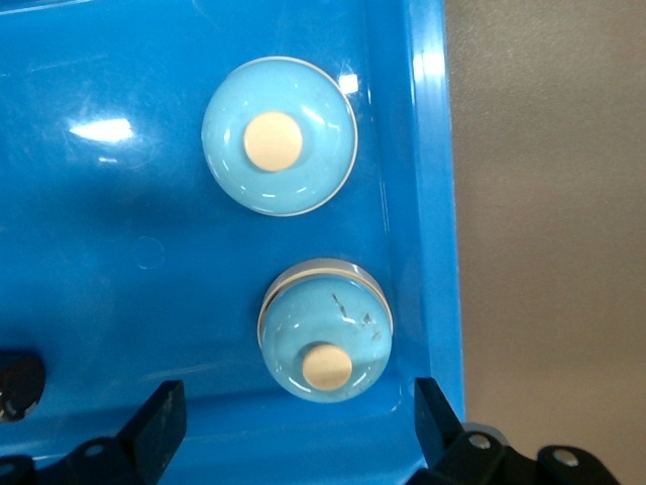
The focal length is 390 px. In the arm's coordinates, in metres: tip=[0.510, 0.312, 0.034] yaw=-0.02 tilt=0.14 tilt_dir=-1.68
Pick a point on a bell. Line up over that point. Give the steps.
Bell: at (325, 344)
Going straight down, the gripper lands at: (299, 386)
Gap right in the image ≈ 0.011 m
Gap up in the image ≈ 0.022 m
Image right, in the arm's axes = (cos(yaw), sin(yaw)) = (cos(-0.02), sin(-0.02)) = (1.000, -0.020)
Image up, in the arm's axes = (-sin(yaw), cos(yaw)) = (0.020, 1.000)
Move = gap right × image right + gap up × image up = 0.011 × (1.000, -0.020) + 0.022 × (0.020, 1.000) = (0.011, 0.022) m
Target = tip + move = (0.510, 0.312) + (0.011, 0.022) = (0.521, 0.334) m
Distance to move = √(0.011² + 0.022²) = 0.025 m
Lined up before the move (within 0.02 m)? 0.025 ≥ 0.02, so no
